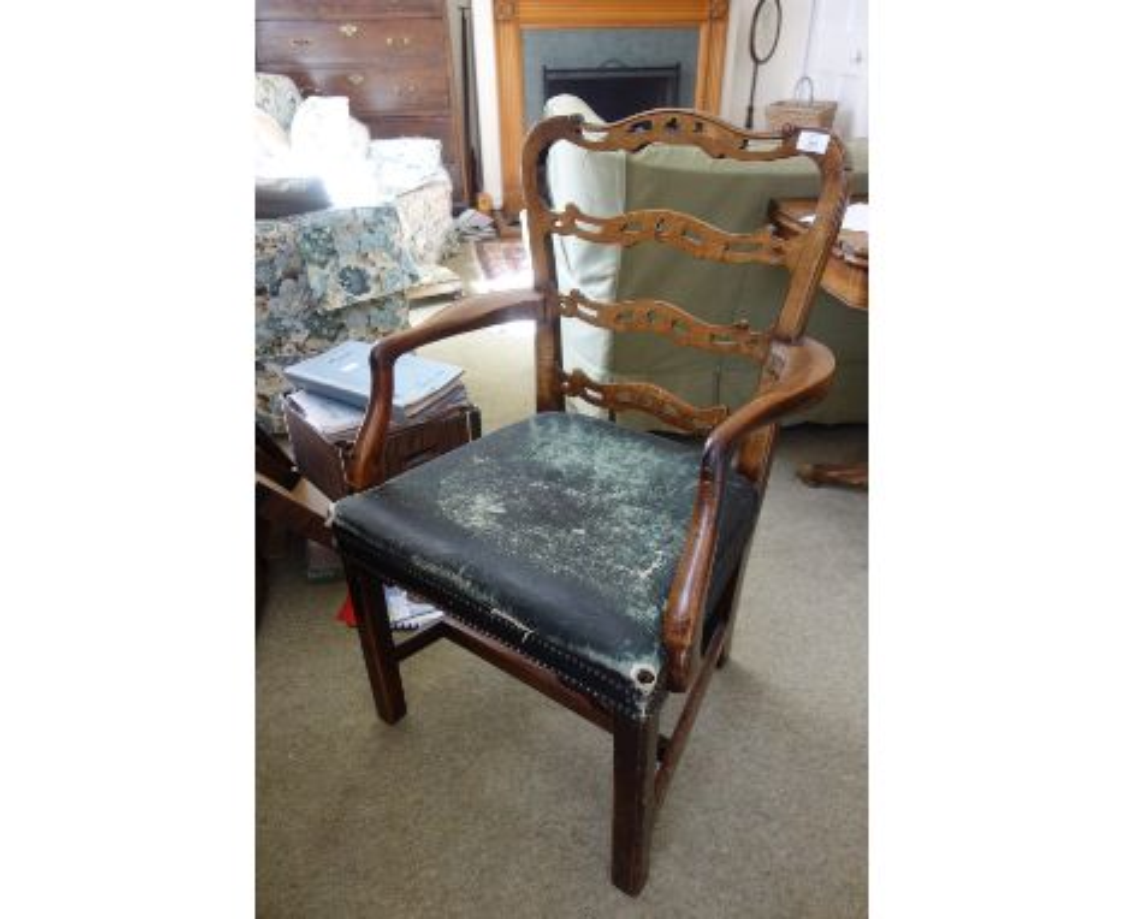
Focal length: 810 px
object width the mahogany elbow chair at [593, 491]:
532 millimetres
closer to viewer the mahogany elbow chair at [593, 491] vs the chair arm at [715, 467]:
the chair arm
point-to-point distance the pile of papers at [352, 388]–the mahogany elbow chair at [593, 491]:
613 millimetres
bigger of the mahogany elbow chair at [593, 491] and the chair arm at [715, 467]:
the mahogany elbow chair
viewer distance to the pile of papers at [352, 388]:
1532 millimetres
